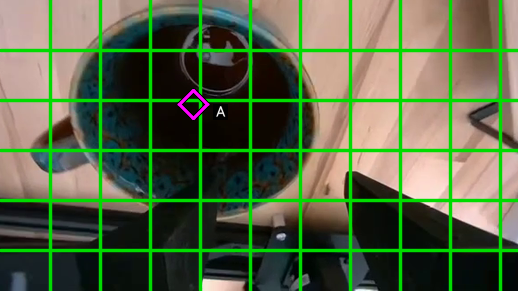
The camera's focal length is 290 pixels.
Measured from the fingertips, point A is 12.6 centimeters away.
